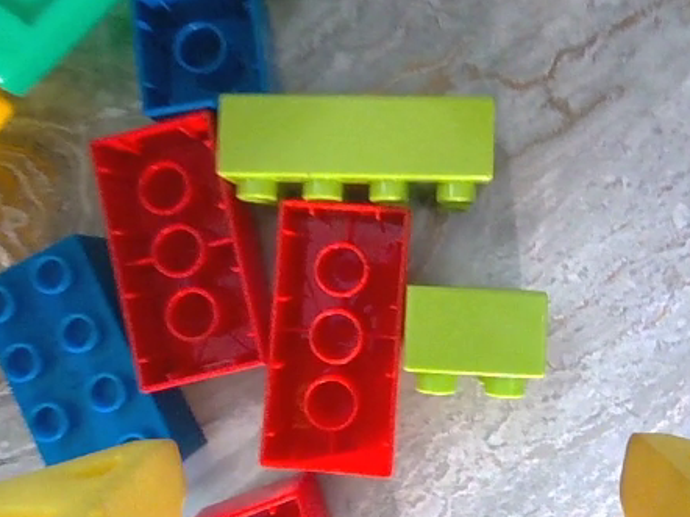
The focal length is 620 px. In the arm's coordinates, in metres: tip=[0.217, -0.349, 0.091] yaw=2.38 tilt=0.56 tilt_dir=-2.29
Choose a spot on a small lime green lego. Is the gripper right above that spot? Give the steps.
Small lime green lego: at (464, 330)
Going straight down, the gripper lands at: (405, 413)
Offset right in the picture ≈ 0.014 m
Offset up in the picture ≈ 0.020 m
Picture right, in the arm's axes = (cos(yaw), sin(yaw)) = (cos(2.38), sin(2.38)) = (-0.724, 0.690)
Picture up, in the arm's axes = (-sin(yaw), cos(yaw)) = (-0.690, -0.724)
Move = offset right × picture right + offset up × picture up = 0.014 × (-0.724, 0.690) + 0.020 × (-0.690, -0.724) = (-0.024, -0.005) m
New position = tip + move = (0.217, -0.349) + (-0.024, -0.005) = (0.193, -0.354) m
Distance to move = √((-0.024)² + (-0.005)²) = 0.025 m
Lined up (within 0.02 m)? 0.025 ≥ 0.02, so no
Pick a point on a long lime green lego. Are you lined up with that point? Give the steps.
Long lime green lego: at (322, 142)
Going straight down, the gripper lands at: (405, 413)
Offset right in the picture ≈ -0.018 m
Offset up in the picture ≈ 0.063 m
Picture right, in the arm's axes = (cos(yaw), sin(yaw)) = (cos(2.38), sin(2.38)) = (-0.724, 0.690)
Picture up, in the arm's axes = (-sin(yaw), cos(yaw)) = (-0.690, -0.724)
Move = offset right × picture right + offset up × picture up = -0.018 × (-0.724, 0.690) + 0.063 × (-0.690, -0.724) = (-0.030, -0.058) m
New position = tip + move = (0.217, -0.349) + (-0.030, -0.058) = (0.187, -0.407) m
Distance to move = √((-0.030)² + (-0.058)²) = 0.065 m
Lined up (within 0.02 m)? 0.065 ≥ 0.02, so no
